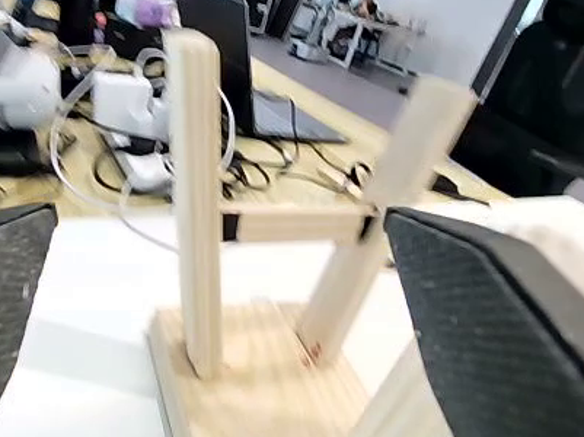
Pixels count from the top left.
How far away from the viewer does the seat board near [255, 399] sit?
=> It's about 28.3 centimeters away.
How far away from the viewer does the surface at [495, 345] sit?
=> It's about 6.7 centimeters away.
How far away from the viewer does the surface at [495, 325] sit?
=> It's about 6.8 centimeters away.
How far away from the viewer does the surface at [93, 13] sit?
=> It's about 98.2 centimeters away.
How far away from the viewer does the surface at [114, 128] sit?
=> It's about 56.4 centimeters away.
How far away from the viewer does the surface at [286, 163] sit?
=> It's about 74.9 centimeters away.
